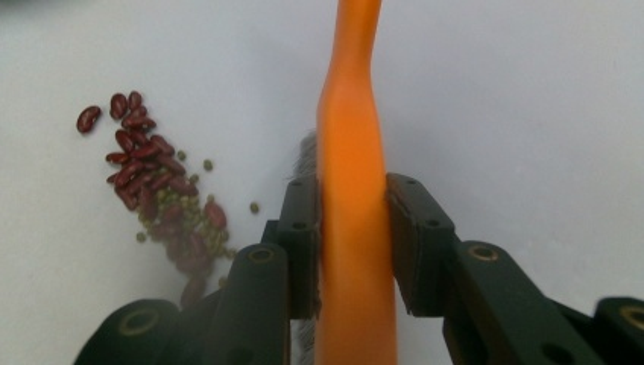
How far does the spot at pixel (x=192, y=166) lie from the point of view of this shot?
Roughly 176 mm from the viewpoint.

How far is the spot at pixel (x=328, y=155) from where the picture was taken?
I'd say 97 mm.

Depth of the spot at pixel (x=312, y=63) from the viewer?
That's 204 mm.

distance from camera to the spot at pixel (x=239, y=244)?
Roughly 164 mm.

What is the Euclidean distance between the spot at pixel (x=312, y=63) and the spot at pixel (x=532, y=189)?
They're about 148 mm apart.

